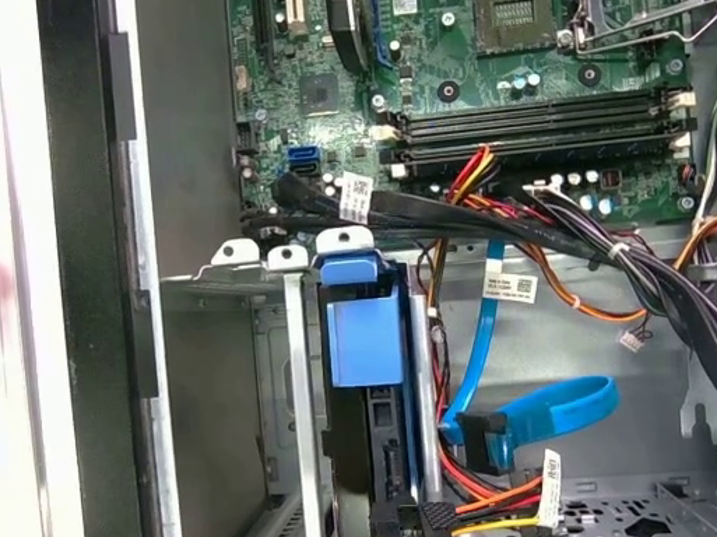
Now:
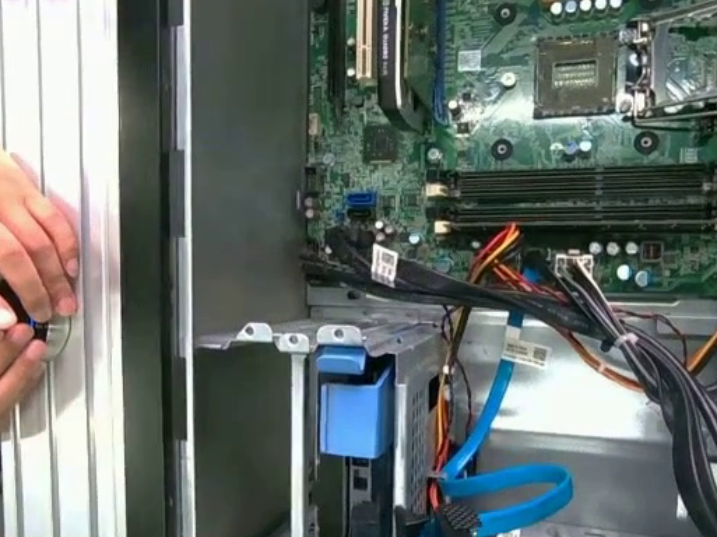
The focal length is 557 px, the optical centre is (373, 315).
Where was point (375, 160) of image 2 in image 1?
[314, 112]
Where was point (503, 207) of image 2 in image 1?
[460, 147]
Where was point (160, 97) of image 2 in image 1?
out of view
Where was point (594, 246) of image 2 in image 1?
[556, 178]
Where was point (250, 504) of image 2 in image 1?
[220, 501]
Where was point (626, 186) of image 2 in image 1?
[577, 117]
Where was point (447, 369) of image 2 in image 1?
[431, 313]
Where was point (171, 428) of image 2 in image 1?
[136, 386]
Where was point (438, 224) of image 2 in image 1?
[395, 167]
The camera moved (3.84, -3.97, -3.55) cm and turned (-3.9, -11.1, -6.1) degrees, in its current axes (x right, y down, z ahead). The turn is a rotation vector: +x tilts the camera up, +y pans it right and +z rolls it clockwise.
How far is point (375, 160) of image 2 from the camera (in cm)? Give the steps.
Same point in image 1: (314, 112)
Lens distortion: small
With the camera's turn undone = (314, 112) rotated by (3.9, 11.1, 6.1) degrees = (447, 68)
Shift in y = 68 - 160 = -92 px
Pixels from centre = 68 - 315 = -247 px
Depth = (focal length * move down - pixels from centre * move ahead) / shift = (557 * (-3.97) - (-247) * (-3.55)) / (-92) = (-2211.29 - 876.85) / (-92) = -3088.14 / (-92) = 33.6 cm
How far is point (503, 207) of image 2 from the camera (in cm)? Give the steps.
Same point in image 1: (460, 147)
Lens distortion: small
With the camera's turn undone = (460, 147) rotated by (3.9, 11.1, 6.1) degrees = (600, 111)
Shift in x = 600 - 503 = 97 px
Pixels from centre = 600 - 373 = 227 px
Depth = (focal length * move right - pixels from centre * move ahead) / shift = (557 * 3.84 - 227 * (-3.55)) / 97 = (2138.88 - (-805.85)) / 97 = 2944.73 / 97 = 30.4 cm
